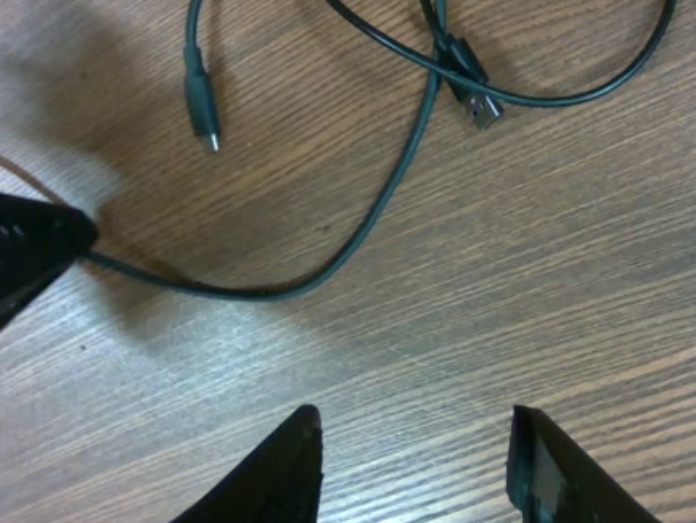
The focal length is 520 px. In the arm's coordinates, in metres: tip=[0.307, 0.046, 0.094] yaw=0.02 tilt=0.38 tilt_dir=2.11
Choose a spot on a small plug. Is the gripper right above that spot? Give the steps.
Small plug: pixel (200, 97)
Where the gripper would land: (477, 305)
Offset right in the image ≈ -0.111 m
Offset up in the image ≈ 0.079 m
Image right, in the arm's axes = (cos(yaw), sin(yaw)) = (cos(0.02), sin(0.02)) = (1.000, 0.020)
Image up, in the arm's axes = (-sin(yaw), cos(yaw)) = (-0.020, 1.000)
Move = offset right × image right + offset up × image up = -0.111 × (1.000, 0.020) + 0.079 × (-0.020, 1.000) = (-0.113, 0.077) m
Target = tip + move = (0.307, 0.046) + (-0.113, 0.077) = (0.194, 0.123) m
Distance to move = √((-0.113)² + 0.077²) = 0.137 m
Lined up (within 0.02 m)? 0.137 ≥ 0.02, so no
